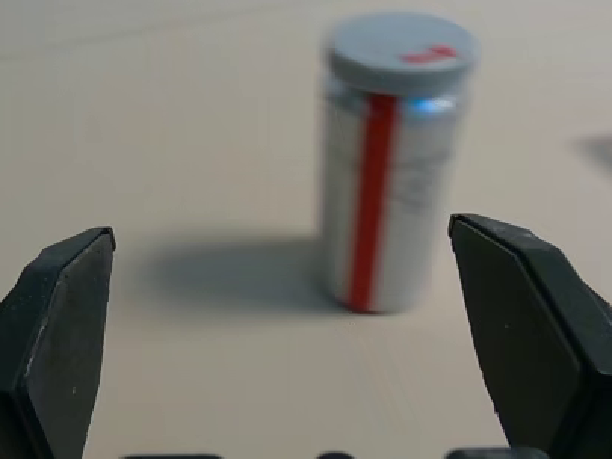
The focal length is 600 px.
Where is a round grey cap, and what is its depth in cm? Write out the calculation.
Pixel: (405, 55)
Opposite edges: (327, 54), (475, 54)
Size in pixels = 475 − 327 = 148 px
True size ≈ 4.6 cm
Depth = focal length × true size / size in pixels = 600 × 4.6 / 148 = 18.6 cm
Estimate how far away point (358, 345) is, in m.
0.233
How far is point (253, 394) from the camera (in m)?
0.216
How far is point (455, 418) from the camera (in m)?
0.207
